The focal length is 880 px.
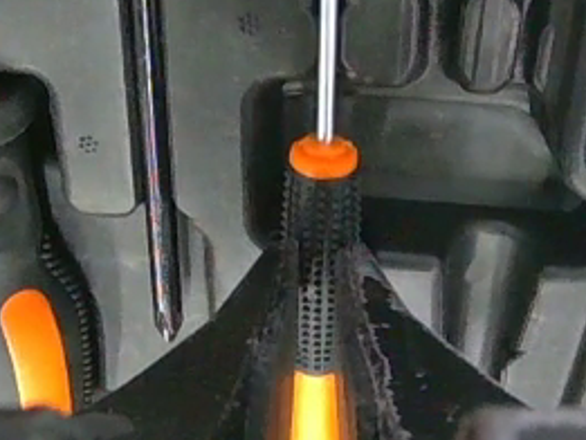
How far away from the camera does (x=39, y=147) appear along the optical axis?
160mm

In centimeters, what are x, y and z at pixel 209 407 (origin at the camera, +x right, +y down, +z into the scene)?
(-0.7, 1.7, 8.1)

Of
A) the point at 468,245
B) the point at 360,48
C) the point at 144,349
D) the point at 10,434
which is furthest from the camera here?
the point at 144,349

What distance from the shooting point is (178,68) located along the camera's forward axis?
13.9 cm

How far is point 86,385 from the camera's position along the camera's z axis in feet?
0.62

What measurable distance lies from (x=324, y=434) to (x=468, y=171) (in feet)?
0.18

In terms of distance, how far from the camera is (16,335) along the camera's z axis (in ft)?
0.54

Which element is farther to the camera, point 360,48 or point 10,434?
point 360,48

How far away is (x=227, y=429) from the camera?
0.245 ft

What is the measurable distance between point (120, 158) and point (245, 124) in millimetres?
23

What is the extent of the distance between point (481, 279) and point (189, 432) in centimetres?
9.6

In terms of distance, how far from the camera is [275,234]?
15.9 cm

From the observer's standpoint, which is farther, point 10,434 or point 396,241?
point 396,241

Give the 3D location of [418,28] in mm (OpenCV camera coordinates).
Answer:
(19, -29, 129)

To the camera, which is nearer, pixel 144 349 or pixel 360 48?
pixel 360 48

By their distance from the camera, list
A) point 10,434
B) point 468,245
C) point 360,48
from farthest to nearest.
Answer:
point 468,245
point 360,48
point 10,434

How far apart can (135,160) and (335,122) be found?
3.5 cm

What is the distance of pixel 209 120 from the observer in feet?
0.47

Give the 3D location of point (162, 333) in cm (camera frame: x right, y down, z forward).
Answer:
(-2.5, 2.2, 17.2)

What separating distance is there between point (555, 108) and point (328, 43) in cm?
3.6

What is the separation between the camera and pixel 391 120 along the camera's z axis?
0.497ft

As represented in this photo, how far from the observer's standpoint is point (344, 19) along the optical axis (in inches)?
5.15
